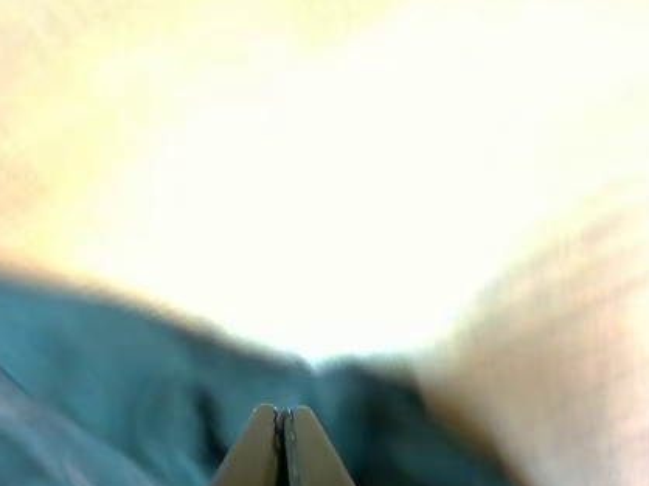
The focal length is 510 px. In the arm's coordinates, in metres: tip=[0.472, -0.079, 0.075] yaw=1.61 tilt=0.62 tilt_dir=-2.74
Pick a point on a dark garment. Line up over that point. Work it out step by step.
Dark garment: at (8, 404)
Where the gripper would land: (340, 383)
Offset right in the picture ≈ -0.143 m
Offset up in the picture ≈ -0.014 m
Picture right, in the arm's axes = (cos(yaw), sin(yaw)) = (cos(1.61), sin(1.61)) = (-0.039, 0.999)
Picture up, in the arm's axes = (-sin(yaw), cos(yaw)) = (-0.999, -0.039)
Move = offset right × picture right + offset up × picture up = -0.143 × (-0.039, 0.999) + (-0.014) × (-0.999, -0.039) = (0.020, -0.142) m
Goal = tip + move = (0.472, -0.079) + (0.020, -0.142) = (0.492, -0.221) m
Distance to move = √(0.020² + (-0.142)²) = 0.143 m
Lined up before the move (within 0.02 m)? 0.143 ≥ 0.02, so no
